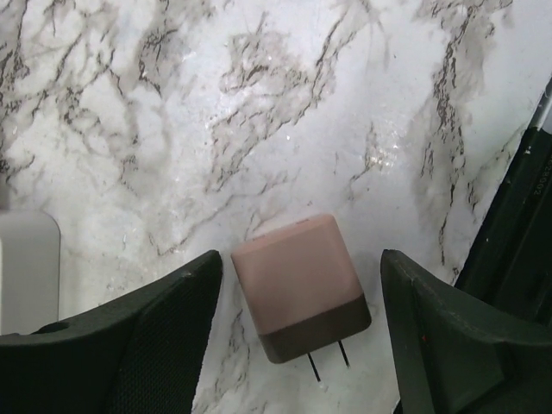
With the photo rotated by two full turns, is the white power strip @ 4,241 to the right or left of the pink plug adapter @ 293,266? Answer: left
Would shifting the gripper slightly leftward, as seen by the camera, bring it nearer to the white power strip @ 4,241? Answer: yes
